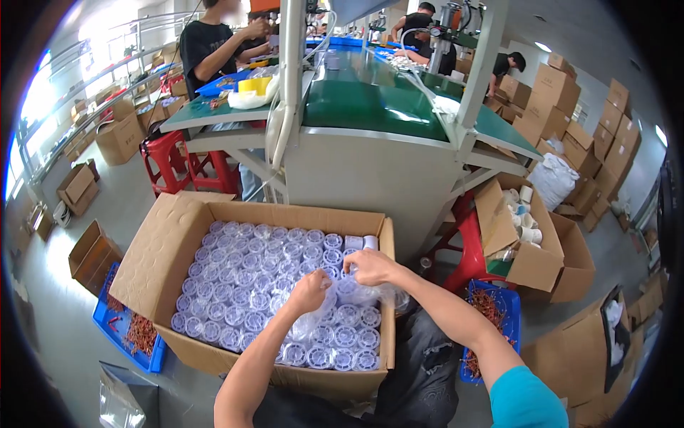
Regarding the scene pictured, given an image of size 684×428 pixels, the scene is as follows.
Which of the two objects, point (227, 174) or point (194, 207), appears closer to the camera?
point (194, 207)

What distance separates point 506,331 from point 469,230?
0.394m

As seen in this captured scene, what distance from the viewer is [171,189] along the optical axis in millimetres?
1037

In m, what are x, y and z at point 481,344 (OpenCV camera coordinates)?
(0.253, 0.229, 0.286)

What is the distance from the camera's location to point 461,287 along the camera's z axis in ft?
2.058

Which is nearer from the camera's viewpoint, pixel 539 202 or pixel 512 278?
pixel 512 278

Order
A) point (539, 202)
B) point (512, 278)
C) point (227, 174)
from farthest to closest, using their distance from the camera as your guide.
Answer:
point (227, 174) → point (539, 202) → point (512, 278)

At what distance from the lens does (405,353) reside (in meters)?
0.400

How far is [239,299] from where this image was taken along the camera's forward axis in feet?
1.625

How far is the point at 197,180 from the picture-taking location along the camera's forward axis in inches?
45.39

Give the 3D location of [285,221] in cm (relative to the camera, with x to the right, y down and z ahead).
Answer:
(-17.1, 1.2, 66.0)

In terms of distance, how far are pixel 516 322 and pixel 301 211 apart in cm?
82.7

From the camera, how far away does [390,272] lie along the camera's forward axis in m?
0.413

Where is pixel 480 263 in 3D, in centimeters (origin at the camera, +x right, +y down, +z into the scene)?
(44.6, 14.8, 59.3)

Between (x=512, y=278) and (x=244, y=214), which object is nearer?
(x=512, y=278)

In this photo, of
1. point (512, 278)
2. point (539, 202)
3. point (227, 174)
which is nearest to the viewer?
point (512, 278)

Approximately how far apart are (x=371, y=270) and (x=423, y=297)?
0.388ft

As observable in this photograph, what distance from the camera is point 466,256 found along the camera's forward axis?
25.39 inches

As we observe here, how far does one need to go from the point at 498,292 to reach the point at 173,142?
5.917ft

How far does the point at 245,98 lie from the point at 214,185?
3.006ft

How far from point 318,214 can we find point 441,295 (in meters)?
0.407

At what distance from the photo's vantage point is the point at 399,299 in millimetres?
454

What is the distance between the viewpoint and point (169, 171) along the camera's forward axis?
99.8 cm
